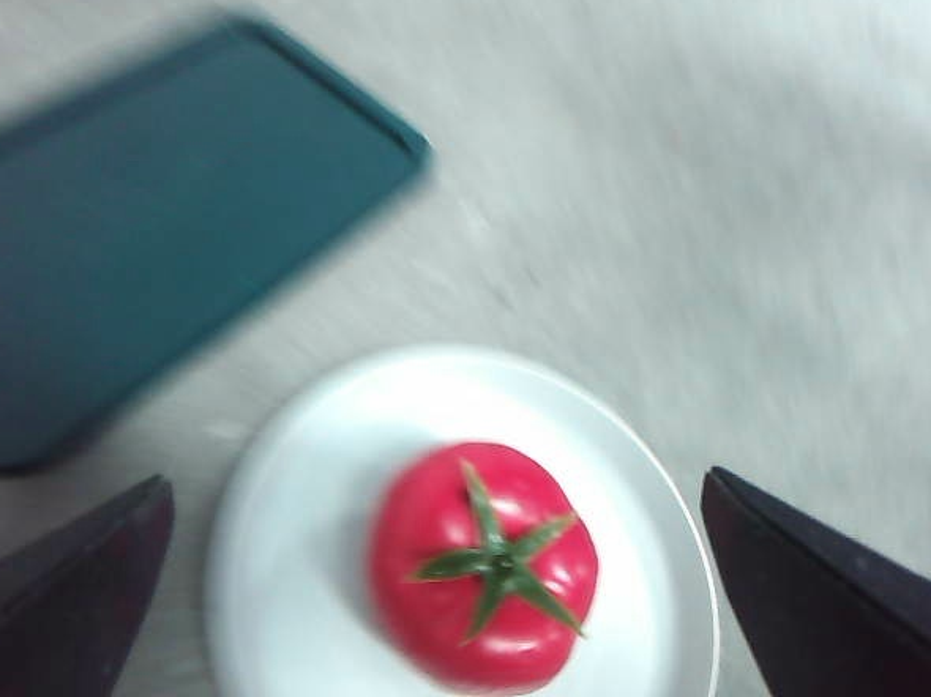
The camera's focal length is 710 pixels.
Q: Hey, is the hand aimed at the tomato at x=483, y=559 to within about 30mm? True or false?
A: False.
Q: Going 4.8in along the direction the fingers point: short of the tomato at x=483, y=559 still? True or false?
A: False.
